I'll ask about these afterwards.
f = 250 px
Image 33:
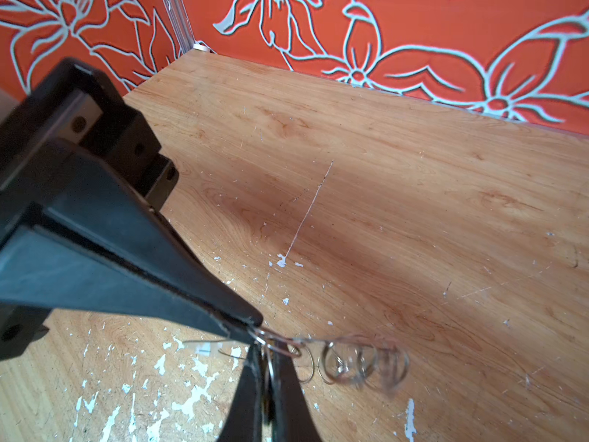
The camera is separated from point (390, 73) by 47.8 cm.
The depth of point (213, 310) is 8.4 cm.
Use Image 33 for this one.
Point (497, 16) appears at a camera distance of 36.0 cm.
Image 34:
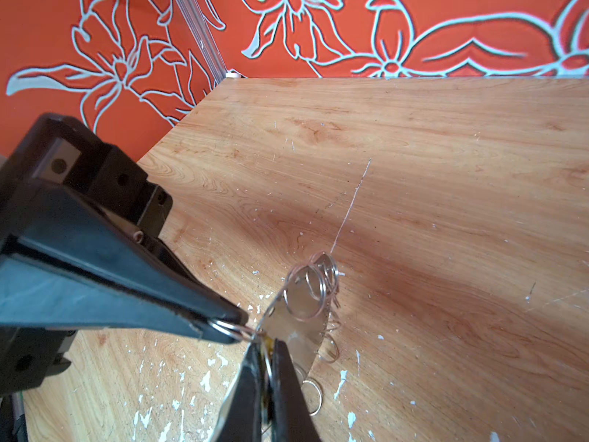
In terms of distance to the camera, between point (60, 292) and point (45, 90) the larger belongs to point (45, 90).
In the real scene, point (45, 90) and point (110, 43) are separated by 17.3 cm, point to point.
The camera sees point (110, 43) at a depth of 51.7 cm.
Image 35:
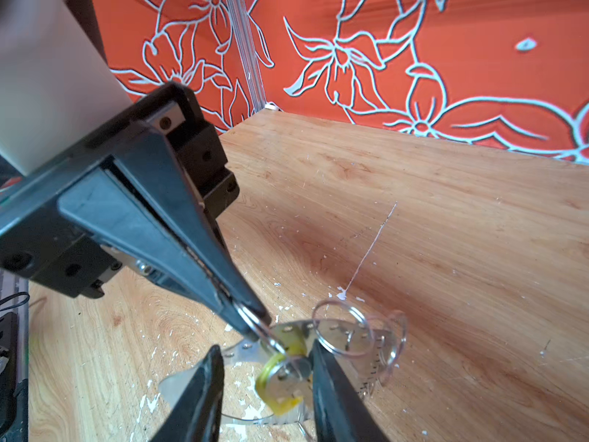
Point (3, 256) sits 7.5 cm from the camera.
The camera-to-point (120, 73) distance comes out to 53.0 cm.
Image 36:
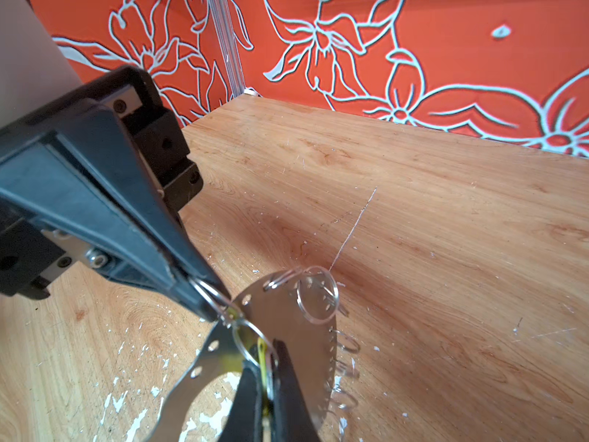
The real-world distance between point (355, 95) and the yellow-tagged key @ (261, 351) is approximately 59.5 cm.
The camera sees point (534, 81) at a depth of 39.7 cm.
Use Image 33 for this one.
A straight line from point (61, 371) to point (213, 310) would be 30.5 cm long.
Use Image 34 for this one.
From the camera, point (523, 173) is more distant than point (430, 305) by 4.8 cm.
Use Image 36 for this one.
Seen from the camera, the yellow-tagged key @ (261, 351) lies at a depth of 8.5 cm.
